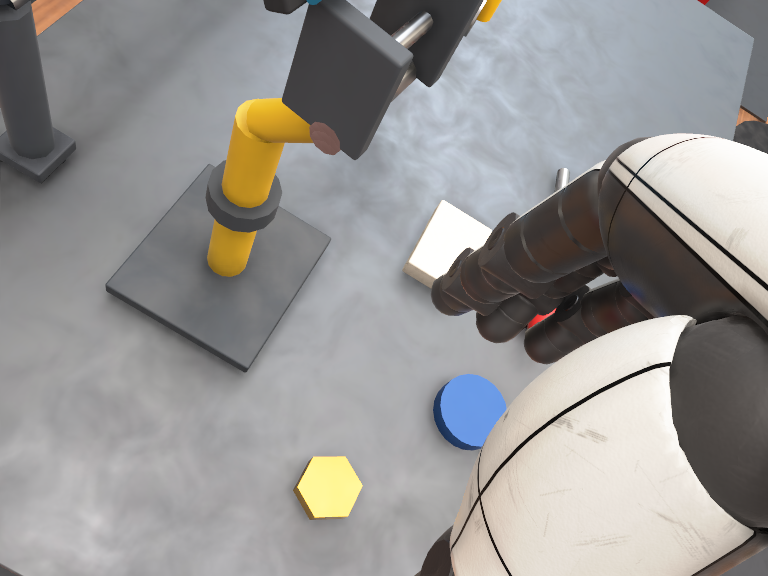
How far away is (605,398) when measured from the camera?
0.101 meters

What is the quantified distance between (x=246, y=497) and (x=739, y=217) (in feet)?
1.625

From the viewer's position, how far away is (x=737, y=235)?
0.106 m

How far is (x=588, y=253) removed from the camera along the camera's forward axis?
0.612ft

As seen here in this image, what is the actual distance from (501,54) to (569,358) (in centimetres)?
84.2

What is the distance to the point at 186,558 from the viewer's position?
0.502 meters

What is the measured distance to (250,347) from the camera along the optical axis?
56.8 cm

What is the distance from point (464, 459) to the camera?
2.008 ft

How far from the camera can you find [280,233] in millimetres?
626

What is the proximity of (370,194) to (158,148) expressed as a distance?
0.724 ft

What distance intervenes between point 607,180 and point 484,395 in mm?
491

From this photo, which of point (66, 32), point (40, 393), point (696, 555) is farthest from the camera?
point (66, 32)

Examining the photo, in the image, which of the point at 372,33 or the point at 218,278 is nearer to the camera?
the point at 372,33

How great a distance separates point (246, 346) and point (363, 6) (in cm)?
49.5

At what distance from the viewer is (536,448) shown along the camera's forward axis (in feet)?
0.352

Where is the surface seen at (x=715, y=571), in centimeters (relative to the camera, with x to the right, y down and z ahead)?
(5.1, 4.4, 10.0)

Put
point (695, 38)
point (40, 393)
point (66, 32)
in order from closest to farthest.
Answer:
point (40, 393) → point (66, 32) → point (695, 38)

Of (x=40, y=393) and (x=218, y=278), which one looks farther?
(x=218, y=278)

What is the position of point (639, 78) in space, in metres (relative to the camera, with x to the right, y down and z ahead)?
(0.375, -0.308, 0.958)

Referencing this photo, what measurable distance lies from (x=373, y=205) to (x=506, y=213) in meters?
0.164

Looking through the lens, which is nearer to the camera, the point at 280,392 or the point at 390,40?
the point at 390,40

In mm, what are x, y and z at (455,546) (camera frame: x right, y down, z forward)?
(14, 51, 127)

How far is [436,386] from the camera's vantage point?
0.635m
